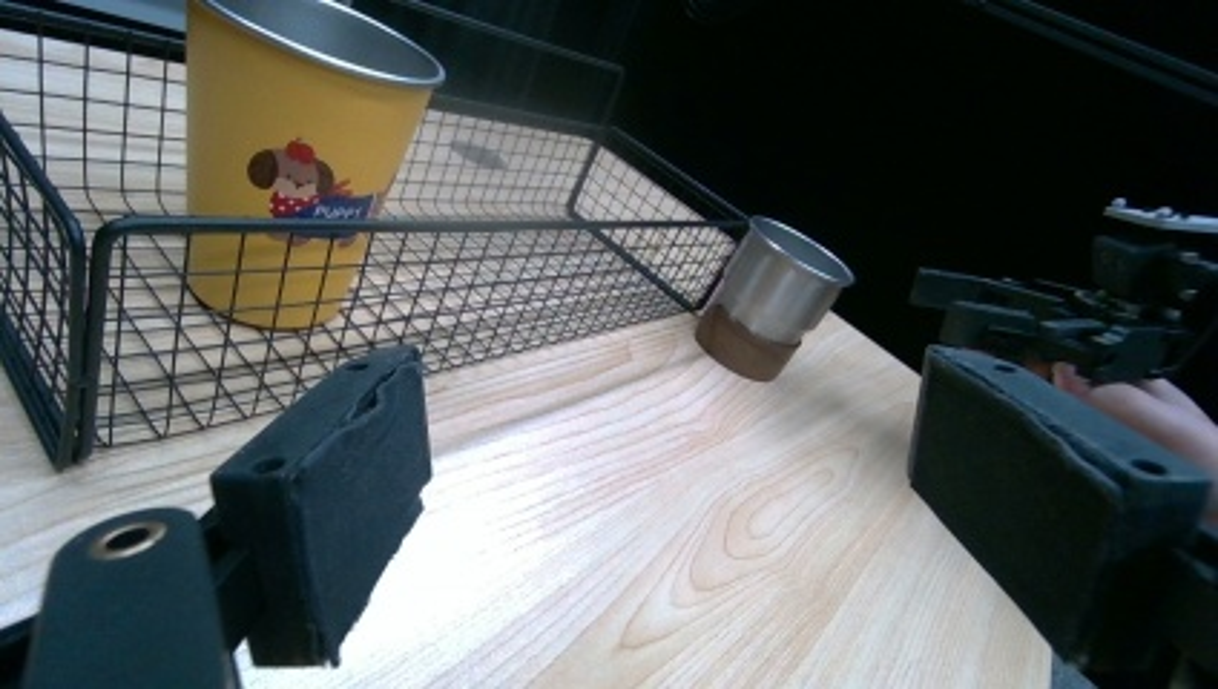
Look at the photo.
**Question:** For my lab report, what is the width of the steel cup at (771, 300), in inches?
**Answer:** roughly 2.6 in

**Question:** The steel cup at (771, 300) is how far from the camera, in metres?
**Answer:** roughly 0.384 m

